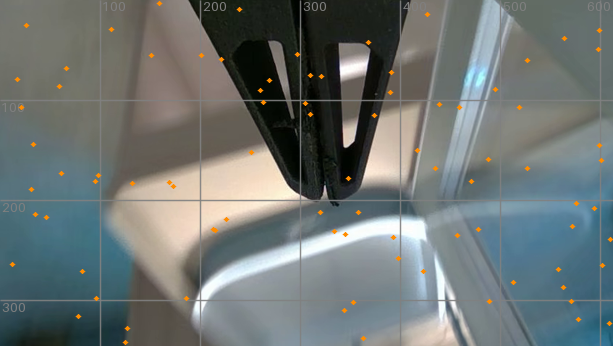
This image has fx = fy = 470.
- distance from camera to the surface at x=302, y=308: 79 centimetres
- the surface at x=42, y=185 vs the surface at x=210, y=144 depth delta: 112 centimetres
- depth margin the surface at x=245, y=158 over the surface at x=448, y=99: 9 centimetres
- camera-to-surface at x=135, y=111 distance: 65 centimetres
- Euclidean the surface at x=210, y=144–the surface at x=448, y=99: 27 centimetres
